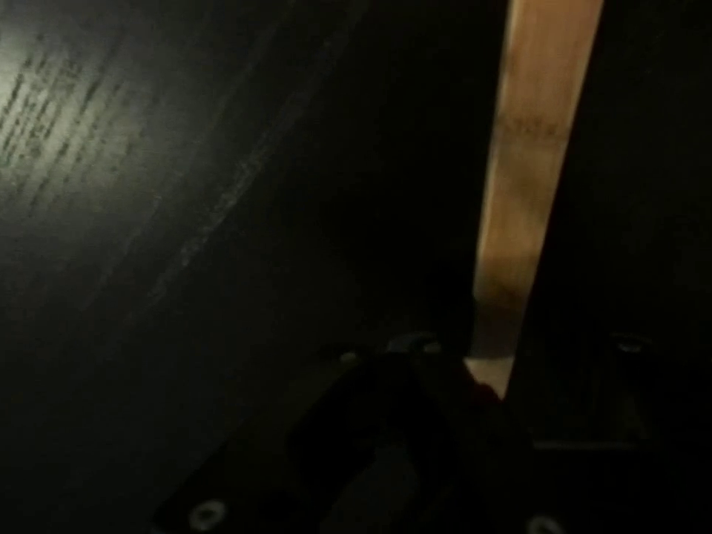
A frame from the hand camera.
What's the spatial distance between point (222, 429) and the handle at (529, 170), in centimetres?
9.1 centimetres
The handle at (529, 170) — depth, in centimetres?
13.2 centimetres
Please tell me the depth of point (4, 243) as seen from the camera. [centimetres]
16.2 centimetres
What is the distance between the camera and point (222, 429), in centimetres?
10.0 centimetres
